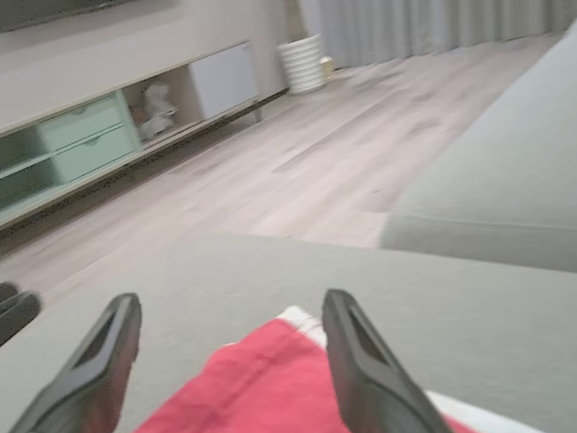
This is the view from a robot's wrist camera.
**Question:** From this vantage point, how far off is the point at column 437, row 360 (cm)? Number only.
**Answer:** 27.2

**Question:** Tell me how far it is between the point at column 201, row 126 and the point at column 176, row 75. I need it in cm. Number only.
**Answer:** 32.0

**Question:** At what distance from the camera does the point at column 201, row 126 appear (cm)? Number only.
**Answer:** 265.7

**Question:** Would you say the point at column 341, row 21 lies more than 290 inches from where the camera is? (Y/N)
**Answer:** N

